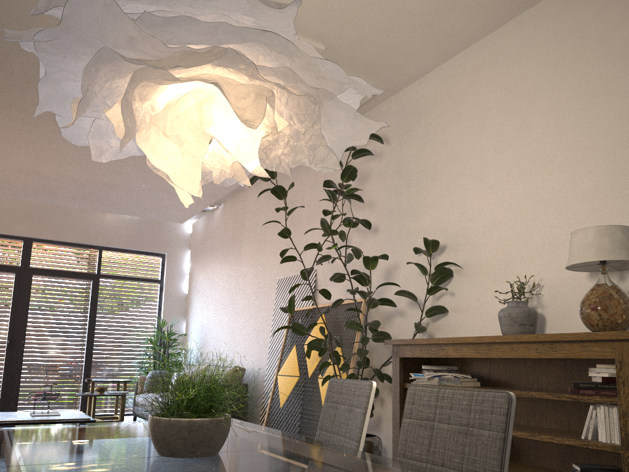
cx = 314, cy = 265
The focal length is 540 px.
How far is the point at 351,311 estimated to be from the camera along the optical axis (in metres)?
5.33

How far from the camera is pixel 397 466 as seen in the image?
1.46m

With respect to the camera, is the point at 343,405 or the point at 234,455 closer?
the point at 234,455

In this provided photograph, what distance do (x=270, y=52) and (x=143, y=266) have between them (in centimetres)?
897

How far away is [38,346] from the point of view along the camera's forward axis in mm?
8922

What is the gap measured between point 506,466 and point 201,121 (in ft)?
4.09

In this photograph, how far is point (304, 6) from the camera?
398cm

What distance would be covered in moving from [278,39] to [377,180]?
406cm

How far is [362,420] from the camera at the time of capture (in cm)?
205

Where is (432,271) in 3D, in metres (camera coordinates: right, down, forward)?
(0.98, 0.04, 4.53)

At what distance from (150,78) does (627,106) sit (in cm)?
293

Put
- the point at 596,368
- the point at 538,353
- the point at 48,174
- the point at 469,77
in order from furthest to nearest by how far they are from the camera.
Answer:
the point at 48,174
the point at 469,77
the point at 538,353
the point at 596,368

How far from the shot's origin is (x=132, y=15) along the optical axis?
1405 millimetres

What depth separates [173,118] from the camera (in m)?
1.51

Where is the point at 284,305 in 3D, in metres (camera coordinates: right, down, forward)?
(-0.37, 0.48, 6.66)

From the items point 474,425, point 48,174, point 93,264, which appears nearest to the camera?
point 474,425

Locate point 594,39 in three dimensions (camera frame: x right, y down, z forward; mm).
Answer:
(1787, -1446, 3467)

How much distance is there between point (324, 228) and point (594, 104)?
220cm

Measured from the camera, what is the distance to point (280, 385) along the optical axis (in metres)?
6.05

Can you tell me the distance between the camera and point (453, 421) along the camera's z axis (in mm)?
1614

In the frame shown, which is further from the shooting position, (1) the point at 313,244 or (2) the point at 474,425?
(1) the point at 313,244

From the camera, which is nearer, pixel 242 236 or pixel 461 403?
pixel 461 403

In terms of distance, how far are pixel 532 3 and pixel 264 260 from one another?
14.9ft
